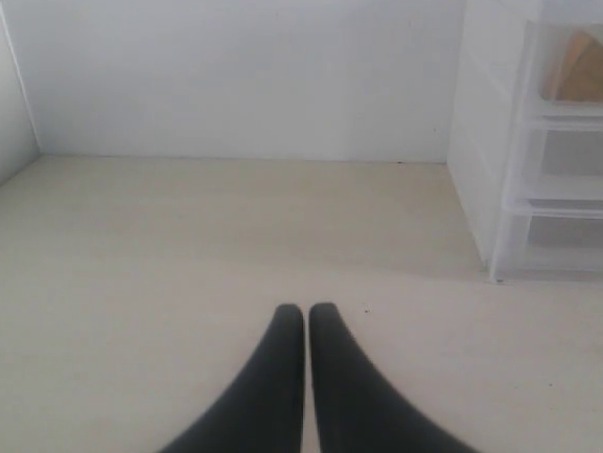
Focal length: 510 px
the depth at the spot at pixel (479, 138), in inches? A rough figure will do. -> Roughly 20 inches from the viewpoint.
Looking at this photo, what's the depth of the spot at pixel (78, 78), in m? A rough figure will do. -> Looks like 0.68 meters.
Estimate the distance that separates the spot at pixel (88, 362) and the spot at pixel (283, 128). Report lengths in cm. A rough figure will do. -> Straight line: 39 centimeters.
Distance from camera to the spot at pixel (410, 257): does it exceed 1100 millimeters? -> no
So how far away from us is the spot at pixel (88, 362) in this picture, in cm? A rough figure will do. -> That's 39 centimeters.
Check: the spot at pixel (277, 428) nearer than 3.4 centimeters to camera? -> no
